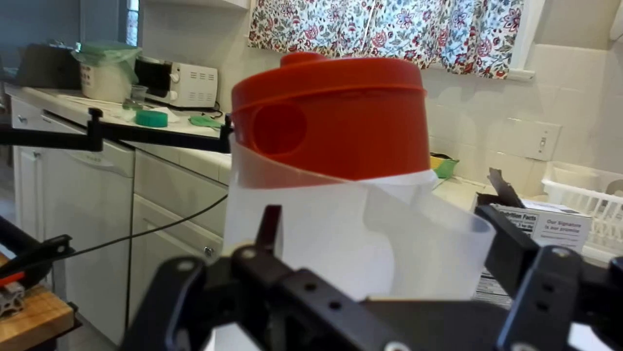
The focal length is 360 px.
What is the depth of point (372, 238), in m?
0.176
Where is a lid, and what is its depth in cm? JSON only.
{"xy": [308, 74], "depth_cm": 17.2}
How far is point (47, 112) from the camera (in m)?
1.369
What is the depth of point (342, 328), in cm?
7.6
